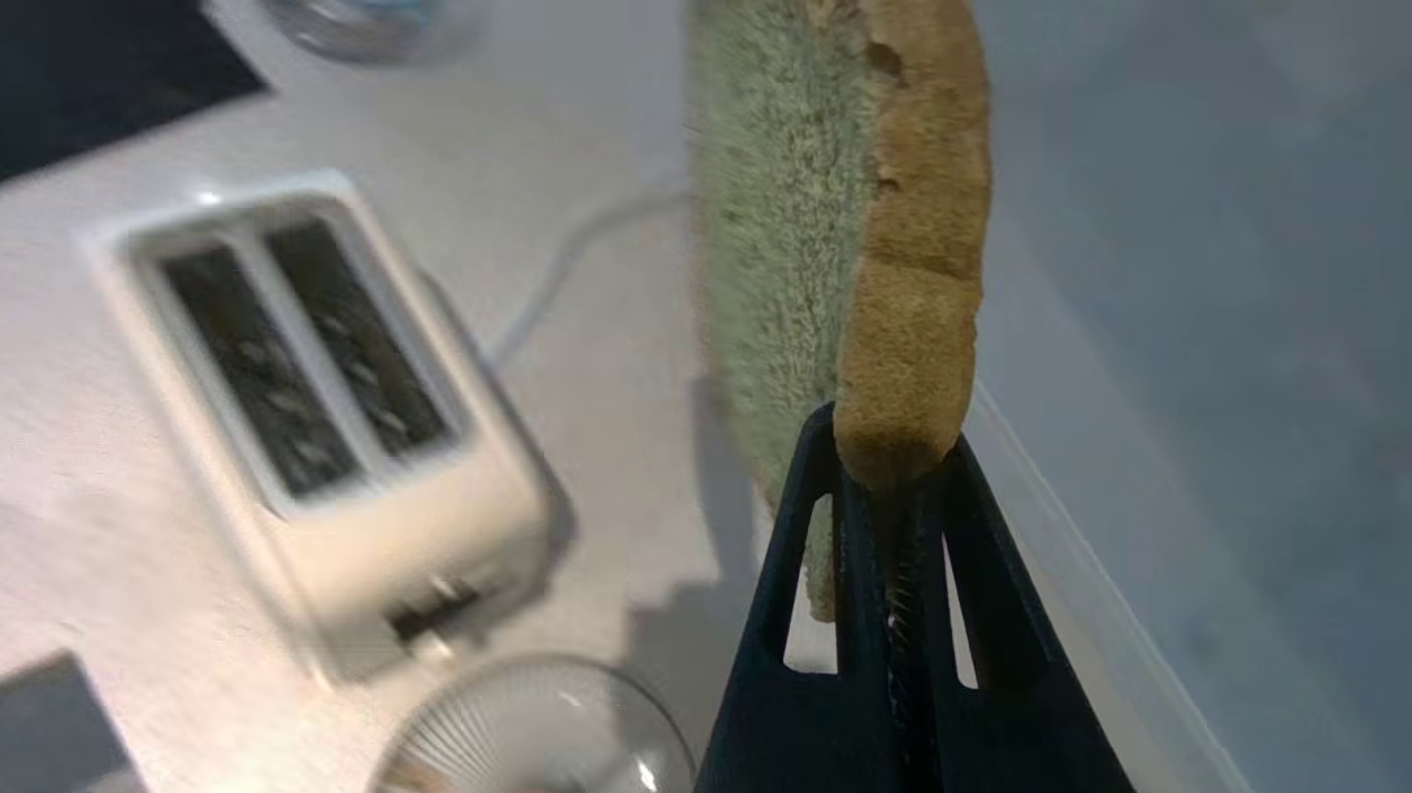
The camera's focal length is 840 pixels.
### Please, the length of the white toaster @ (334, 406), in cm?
22.8 centimetres

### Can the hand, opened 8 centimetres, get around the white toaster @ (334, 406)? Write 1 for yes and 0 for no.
0

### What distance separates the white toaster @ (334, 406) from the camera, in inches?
14.8 inches

